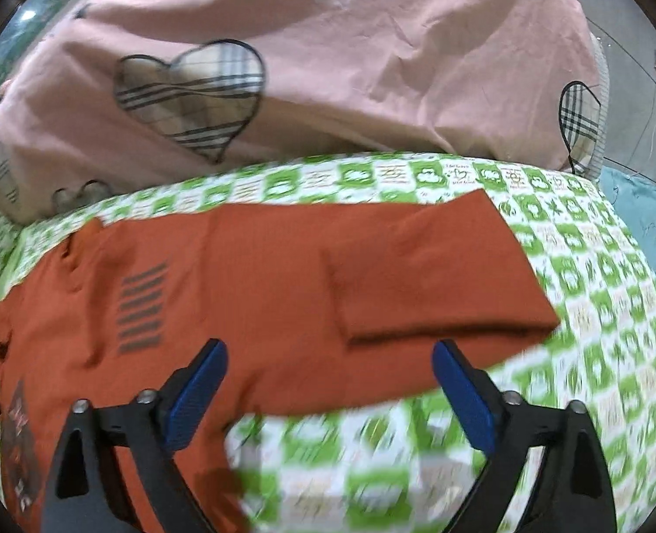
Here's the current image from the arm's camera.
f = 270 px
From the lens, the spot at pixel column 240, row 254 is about 20.3 centimetres away.
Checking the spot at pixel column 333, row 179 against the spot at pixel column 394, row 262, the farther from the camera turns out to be the spot at pixel column 333, row 179.
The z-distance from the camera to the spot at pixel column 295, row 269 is 19.3 centimetres.
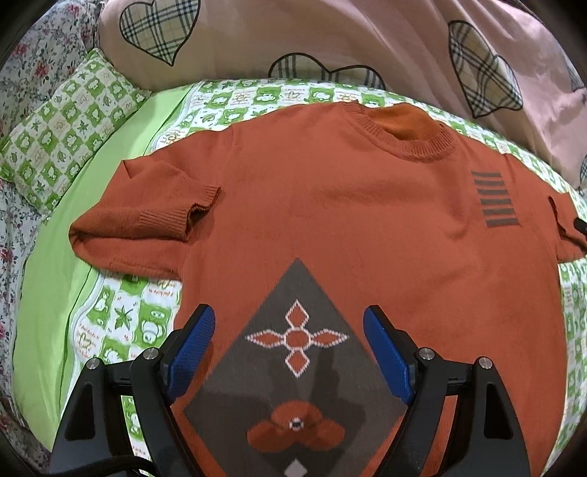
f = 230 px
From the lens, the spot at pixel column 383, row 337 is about 8.5 centimetres away.
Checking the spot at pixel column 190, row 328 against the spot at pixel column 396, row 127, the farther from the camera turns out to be the spot at pixel column 396, row 127.
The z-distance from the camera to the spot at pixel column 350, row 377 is 13.8 centimetres.
